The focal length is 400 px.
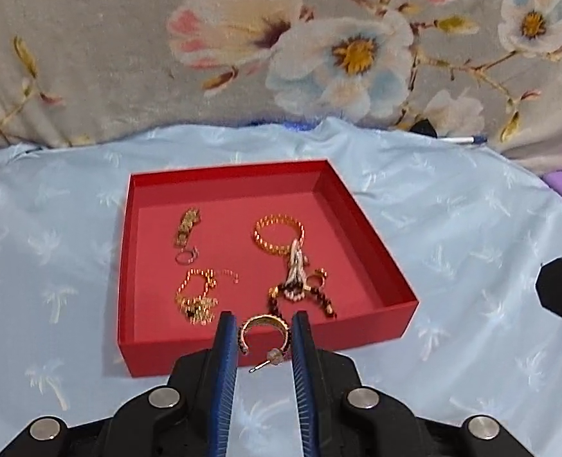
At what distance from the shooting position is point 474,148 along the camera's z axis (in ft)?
1.945

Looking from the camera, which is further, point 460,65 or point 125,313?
point 460,65

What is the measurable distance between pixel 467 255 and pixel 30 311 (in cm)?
48.4

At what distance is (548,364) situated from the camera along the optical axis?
0.313 metres

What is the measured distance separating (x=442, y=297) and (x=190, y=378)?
13.88 inches

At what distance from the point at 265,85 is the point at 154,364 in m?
0.422

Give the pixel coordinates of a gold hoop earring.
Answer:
(261,331)

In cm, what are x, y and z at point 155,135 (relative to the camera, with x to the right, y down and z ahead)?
(-18.9, -14.1, 57.0)

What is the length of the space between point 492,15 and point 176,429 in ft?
2.090

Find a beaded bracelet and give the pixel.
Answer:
[279,234]

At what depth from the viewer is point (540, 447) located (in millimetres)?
243

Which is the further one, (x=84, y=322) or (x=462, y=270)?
(x=462, y=270)

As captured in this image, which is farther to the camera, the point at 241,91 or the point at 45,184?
the point at 241,91

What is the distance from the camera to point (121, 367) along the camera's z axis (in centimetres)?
29.1

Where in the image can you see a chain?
(199, 294)

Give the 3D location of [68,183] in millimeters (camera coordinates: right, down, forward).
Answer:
(-279, -59, 465)

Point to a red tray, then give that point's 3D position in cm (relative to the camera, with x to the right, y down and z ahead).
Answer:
[382,271], at (9.8, 4.2, 37.2)

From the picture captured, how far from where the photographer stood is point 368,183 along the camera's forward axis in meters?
0.510

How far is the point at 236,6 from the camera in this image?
451mm

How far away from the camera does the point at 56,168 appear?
483 mm

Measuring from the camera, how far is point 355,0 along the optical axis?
0.456 meters
